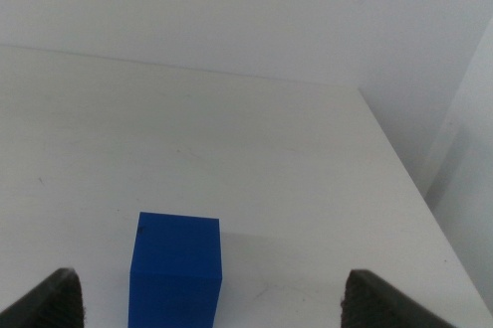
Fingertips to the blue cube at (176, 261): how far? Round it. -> 13 centimeters
